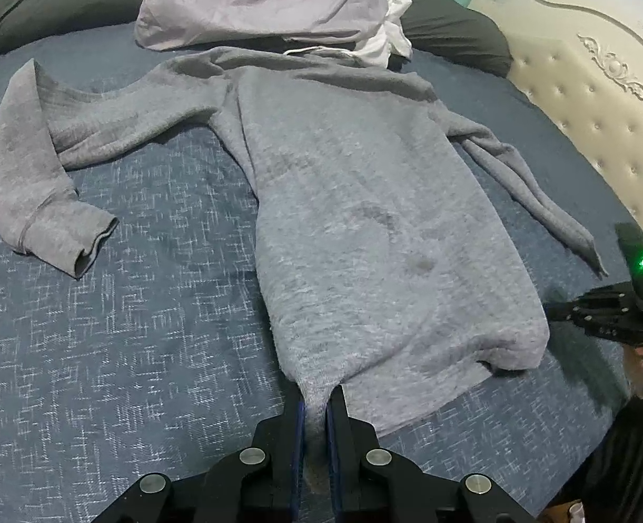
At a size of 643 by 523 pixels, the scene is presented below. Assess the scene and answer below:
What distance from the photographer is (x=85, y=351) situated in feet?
0.57

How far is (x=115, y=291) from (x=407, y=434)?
0.795 ft

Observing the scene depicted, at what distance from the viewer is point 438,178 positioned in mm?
378

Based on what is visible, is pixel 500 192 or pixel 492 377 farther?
pixel 500 192

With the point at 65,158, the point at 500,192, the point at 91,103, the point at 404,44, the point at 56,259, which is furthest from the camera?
the point at 404,44

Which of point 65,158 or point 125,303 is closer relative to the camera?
point 125,303

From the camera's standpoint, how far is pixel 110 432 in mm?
150

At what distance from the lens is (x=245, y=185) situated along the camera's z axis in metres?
0.30

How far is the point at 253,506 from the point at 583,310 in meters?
0.37

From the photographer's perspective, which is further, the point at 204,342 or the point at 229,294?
the point at 229,294

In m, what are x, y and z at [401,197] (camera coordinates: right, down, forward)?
(0.086, -0.071, 0.344)

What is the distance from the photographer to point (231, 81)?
396 millimetres

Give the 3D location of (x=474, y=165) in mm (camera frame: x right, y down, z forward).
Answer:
(260, -170, 496)

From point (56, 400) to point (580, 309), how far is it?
0.48m

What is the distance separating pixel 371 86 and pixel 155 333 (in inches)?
20.30

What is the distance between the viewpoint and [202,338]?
8.21 inches

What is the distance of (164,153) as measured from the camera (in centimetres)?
29.3

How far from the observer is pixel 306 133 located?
367 millimetres

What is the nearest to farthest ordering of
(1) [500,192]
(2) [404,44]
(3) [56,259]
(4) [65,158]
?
1. (3) [56,259]
2. (4) [65,158]
3. (1) [500,192]
4. (2) [404,44]

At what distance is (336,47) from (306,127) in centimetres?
32.9

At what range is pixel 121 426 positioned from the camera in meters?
0.15

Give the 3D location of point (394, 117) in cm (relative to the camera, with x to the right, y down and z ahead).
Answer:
(11.1, -22.3, 45.6)

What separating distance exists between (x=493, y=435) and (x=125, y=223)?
36.8 centimetres
